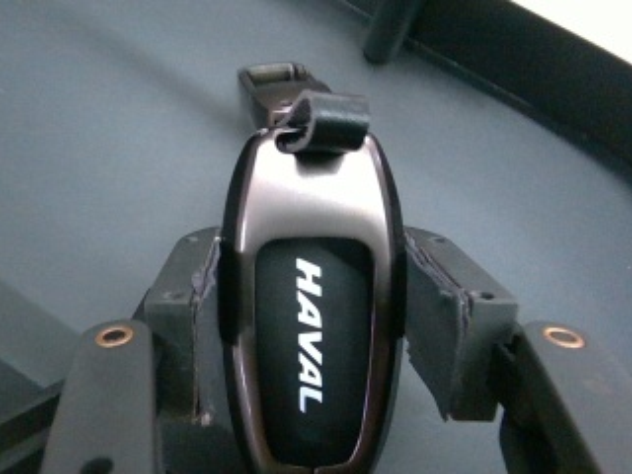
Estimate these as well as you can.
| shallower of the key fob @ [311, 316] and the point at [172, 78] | The key fob @ [311, 316]. |
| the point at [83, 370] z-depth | 2.3 inches. |
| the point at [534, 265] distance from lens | 5.4 inches. |
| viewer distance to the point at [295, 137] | 3.4 inches. |
